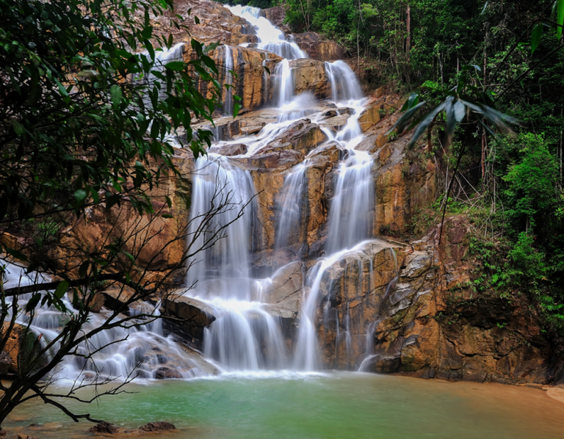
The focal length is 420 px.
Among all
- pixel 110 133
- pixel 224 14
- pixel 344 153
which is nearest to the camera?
pixel 110 133

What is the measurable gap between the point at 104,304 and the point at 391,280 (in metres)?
7.47

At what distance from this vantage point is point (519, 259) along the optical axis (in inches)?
408

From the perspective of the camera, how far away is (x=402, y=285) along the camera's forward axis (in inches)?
427

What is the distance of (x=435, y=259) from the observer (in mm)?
10977

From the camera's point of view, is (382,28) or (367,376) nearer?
(367,376)

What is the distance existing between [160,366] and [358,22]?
780 inches

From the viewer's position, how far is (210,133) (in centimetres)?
268

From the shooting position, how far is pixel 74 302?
213 centimetres

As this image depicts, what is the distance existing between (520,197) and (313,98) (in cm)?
1118

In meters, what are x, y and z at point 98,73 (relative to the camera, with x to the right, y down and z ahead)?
(-0.89, -0.70, 2.01)

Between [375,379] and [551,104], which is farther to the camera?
[551,104]

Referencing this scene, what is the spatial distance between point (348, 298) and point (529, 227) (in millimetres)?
5138

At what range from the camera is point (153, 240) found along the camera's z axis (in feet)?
39.8

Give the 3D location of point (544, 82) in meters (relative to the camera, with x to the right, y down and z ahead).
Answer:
(7.68, -4.01, 12.17)

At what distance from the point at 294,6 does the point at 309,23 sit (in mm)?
1521

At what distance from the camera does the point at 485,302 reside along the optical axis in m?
10.2

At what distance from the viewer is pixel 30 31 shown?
221cm

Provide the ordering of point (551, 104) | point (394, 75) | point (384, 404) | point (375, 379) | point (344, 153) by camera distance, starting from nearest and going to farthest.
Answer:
point (384, 404), point (375, 379), point (551, 104), point (344, 153), point (394, 75)

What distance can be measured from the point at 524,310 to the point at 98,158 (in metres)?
10.7

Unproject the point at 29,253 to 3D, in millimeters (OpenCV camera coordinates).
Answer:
(-6373, 860, 10484)

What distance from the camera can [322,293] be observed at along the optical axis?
1139 cm
